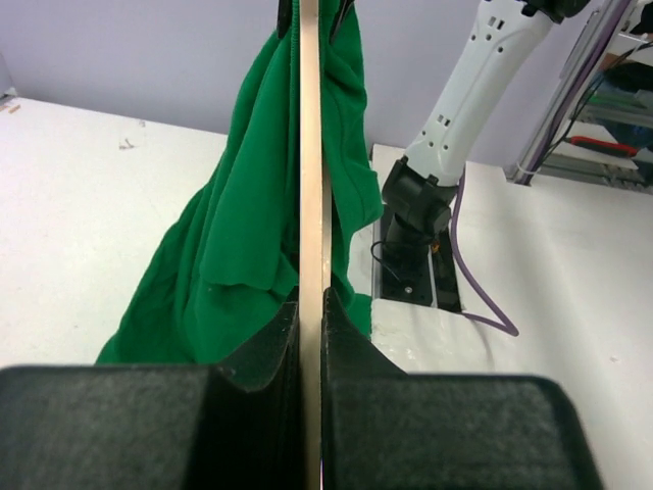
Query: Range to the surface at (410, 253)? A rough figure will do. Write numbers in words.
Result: fifty-five centimetres
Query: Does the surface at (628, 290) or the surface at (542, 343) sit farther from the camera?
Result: the surface at (628, 290)
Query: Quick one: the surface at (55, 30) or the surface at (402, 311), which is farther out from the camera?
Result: the surface at (55, 30)
